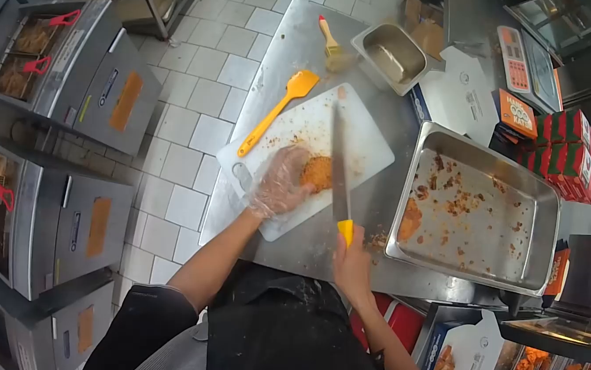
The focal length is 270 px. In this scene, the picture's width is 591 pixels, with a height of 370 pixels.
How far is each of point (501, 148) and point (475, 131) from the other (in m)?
0.32

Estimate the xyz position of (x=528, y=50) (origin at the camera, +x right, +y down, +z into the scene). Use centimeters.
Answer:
(84.9, -50.2, 62.5)

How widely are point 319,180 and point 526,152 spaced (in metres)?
0.70

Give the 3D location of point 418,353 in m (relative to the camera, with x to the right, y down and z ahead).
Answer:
(0.347, 0.488, 0.611)

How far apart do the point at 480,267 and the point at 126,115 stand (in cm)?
133.5

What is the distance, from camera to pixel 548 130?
54.4 cm

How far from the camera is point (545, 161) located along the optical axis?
533mm

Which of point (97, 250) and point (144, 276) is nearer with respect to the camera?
point (97, 250)

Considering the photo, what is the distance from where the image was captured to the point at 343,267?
0.47 m

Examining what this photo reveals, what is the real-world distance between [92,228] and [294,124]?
830 mm

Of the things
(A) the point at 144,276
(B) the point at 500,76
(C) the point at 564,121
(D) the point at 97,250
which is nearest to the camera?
(C) the point at 564,121

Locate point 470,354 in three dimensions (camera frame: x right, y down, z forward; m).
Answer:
(0.491, 0.487, 0.542)

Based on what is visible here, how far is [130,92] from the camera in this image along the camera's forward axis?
2.941 ft

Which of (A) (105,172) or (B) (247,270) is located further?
(A) (105,172)

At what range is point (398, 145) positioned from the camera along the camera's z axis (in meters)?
0.65

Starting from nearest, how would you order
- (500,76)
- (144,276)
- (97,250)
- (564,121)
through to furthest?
1. (564,121)
2. (500,76)
3. (97,250)
4. (144,276)

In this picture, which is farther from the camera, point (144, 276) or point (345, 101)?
point (144, 276)

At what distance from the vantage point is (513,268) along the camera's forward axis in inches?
22.23

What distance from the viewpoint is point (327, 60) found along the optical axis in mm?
624

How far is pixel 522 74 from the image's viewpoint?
645 millimetres

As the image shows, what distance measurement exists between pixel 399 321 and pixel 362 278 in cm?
62.8

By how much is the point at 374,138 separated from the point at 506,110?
1.356ft

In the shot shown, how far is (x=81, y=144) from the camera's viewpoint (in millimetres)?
1162
